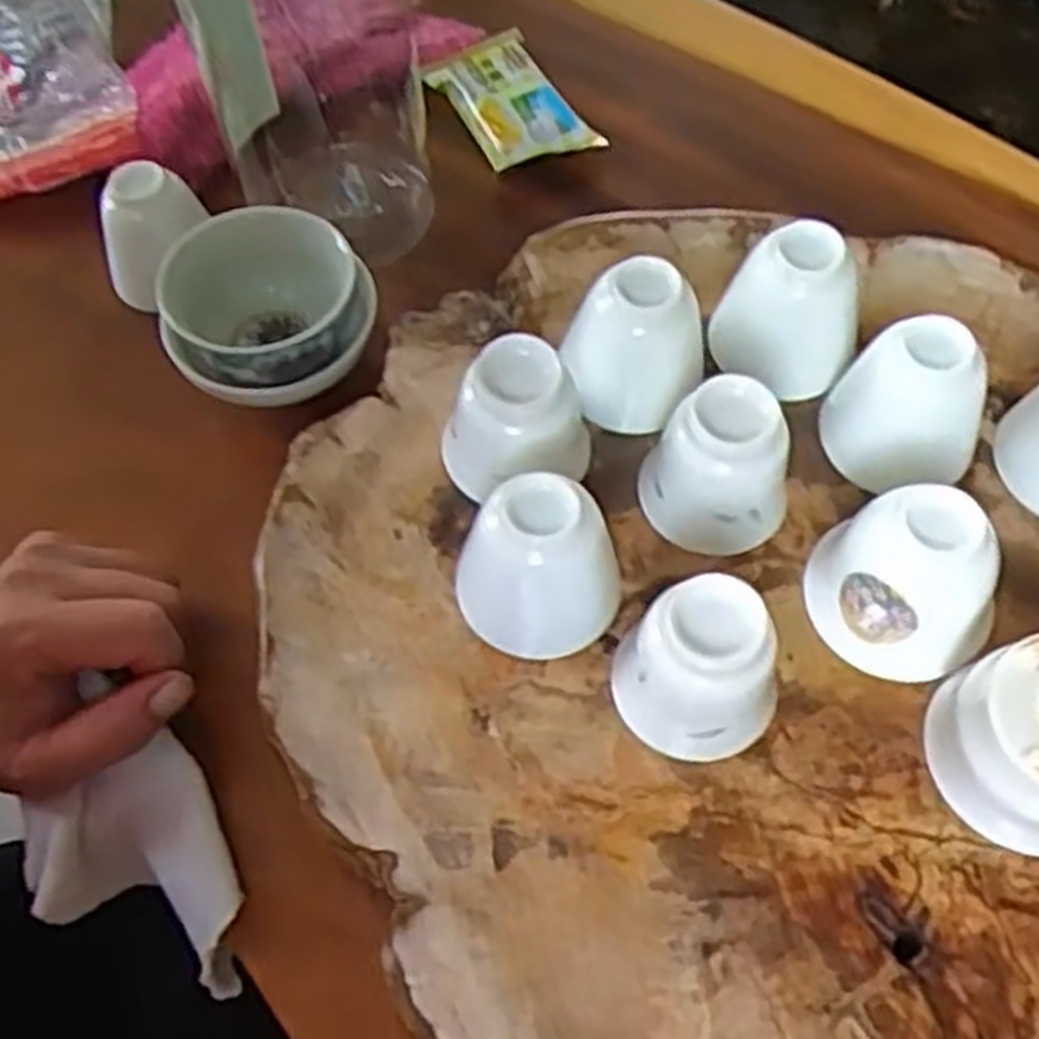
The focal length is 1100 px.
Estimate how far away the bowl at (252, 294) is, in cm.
44.9
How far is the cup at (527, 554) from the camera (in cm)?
34.6
